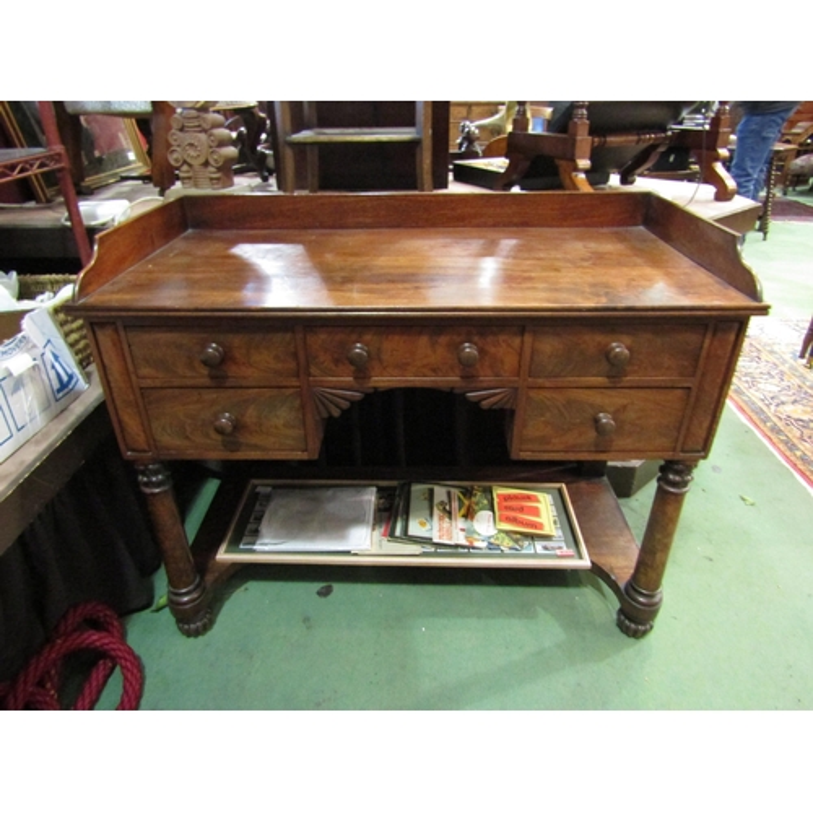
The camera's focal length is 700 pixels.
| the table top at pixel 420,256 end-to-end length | 1.14 m |
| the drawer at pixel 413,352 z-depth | 1.11 m |
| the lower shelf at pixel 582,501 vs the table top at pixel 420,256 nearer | The table top |
